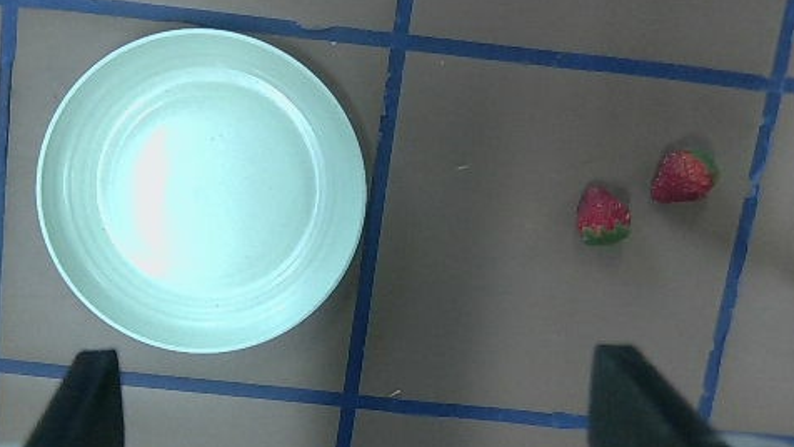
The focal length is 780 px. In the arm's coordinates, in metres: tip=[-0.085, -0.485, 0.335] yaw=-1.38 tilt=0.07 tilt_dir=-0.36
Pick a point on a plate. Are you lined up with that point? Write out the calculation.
Plate: at (202, 180)
Spot straight below the gripper: (310, 160)
Gap right in the picture ≈ -0.066 m
Gap up in the picture ≈ -0.012 m
Picture right, in the arm's axes = (cos(yaw), sin(yaw)) = (cos(-1.38), sin(-1.38)) = (0.190, -0.982)
Picture up, in the arm's axes = (-sin(yaw), cos(yaw)) = (0.982, 0.190)
Move = gap right · picture right + gap up · picture up = -0.066 · (0.190, -0.982) + (-0.012) · (0.982, 0.190) = (-0.024, 0.063) m
Goal = tip + move = (-0.085, -0.485) + (-0.024, 0.063) = (-0.109, -0.422) m
Length of the move = √((-0.024)² + 0.063²) = 0.067 m
Lined up (within 0.02 m)? 0.067 ≥ 0.02, so no
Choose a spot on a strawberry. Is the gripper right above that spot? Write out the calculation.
Strawberry: at (603, 214)
Spot straight below the gripper: (310, 160)
Gap right in the picture ≈ 0.176 m
Gap up in the picture ≈ -0.034 m
Picture right, in the arm's axes = (cos(yaw), sin(yaw)) = (cos(-1.38), sin(-1.38)) = (0.190, -0.982)
Picture up, in the arm's axes = (-sin(yaw), cos(yaw)) = (0.982, 0.190)
Move = gap right · picture right + gap up · picture up = 0.176 · (0.190, -0.982) + (-0.034) · (0.982, 0.190) = (0.000, -0.179) m
Goal = tip + move = (-0.085, -0.485) + (0.000, -0.179) = (-0.085, -0.664) m
Length of the move = √(0.000² + (-0.179)²) = 0.179 m
Lined up (within 0.02 m)? 0.179 ≥ 0.02, so no
